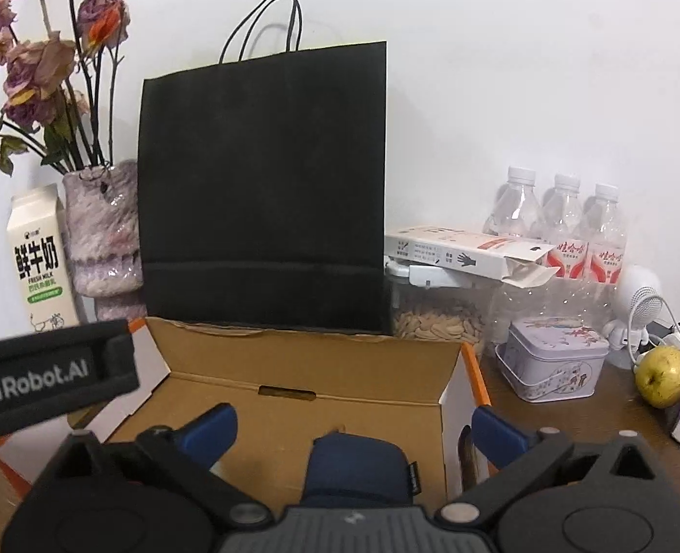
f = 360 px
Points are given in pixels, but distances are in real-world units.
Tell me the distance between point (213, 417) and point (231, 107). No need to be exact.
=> 283 mm
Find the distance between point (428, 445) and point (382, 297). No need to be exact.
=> 134 mm
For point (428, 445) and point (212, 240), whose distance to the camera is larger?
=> point (212, 240)
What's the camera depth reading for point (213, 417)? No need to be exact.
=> 107 mm
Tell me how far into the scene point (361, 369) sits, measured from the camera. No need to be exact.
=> 315 mm
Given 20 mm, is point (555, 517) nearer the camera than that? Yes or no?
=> no
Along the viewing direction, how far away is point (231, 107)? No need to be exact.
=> 296 mm
